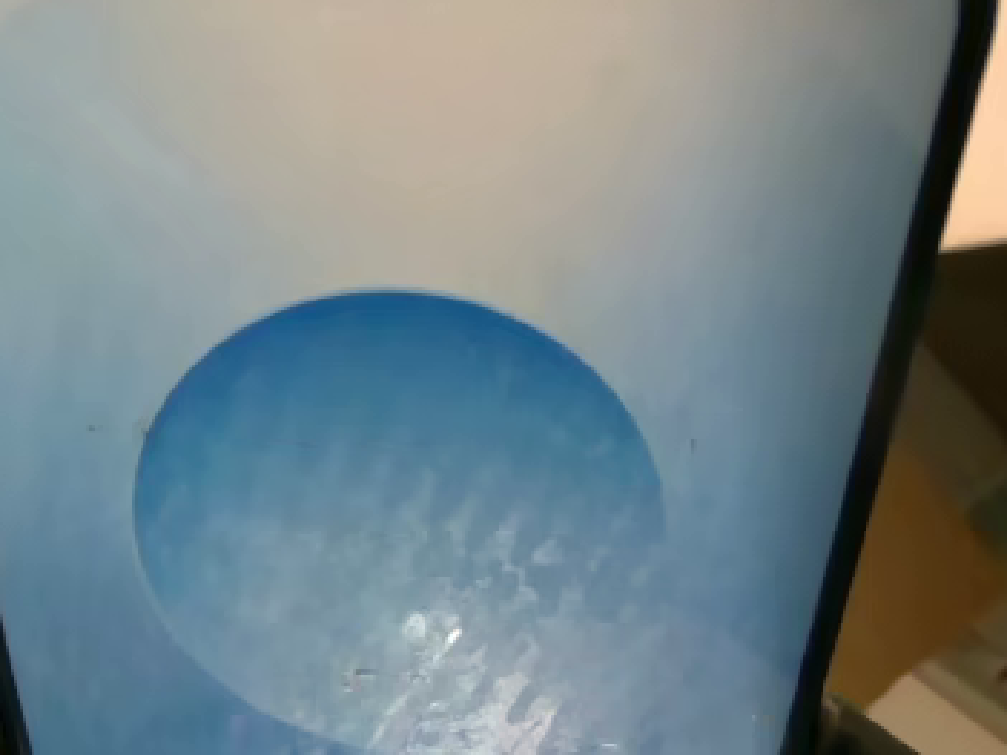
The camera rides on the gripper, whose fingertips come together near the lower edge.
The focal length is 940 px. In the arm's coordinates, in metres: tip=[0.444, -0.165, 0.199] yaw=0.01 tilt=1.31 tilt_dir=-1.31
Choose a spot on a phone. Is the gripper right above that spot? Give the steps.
Phone: at (417, 193)
Spot straight below the gripper: (405, 735)
Offset right in the image ≈ 0.036 m
Offset up in the image ≈ 0.024 m
Image right, in the arm's axes = (cos(yaw), sin(yaw)) = (cos(0.01), sin(0.01)) = (1.000, 0.010)
Image up, in the arm's axes = (-sin(yaw), cos(yaw)) = (-0.010, 1.000)
Move = offset right × image right + offset up × image up = 0.036 × (1.000, 0.010) + 0.024 × (-0.010, 1.000) = (0.036, 0.024) m
Target = tip + move = (0.444, -0.165) + (0.036, 0.024) = (0.480, -0.141) m
Distance to move = √(0.036² + 0.024²) = 0.043 m
Lined up (within 0.02 m)? 0.043 ≥ 0.02, so no
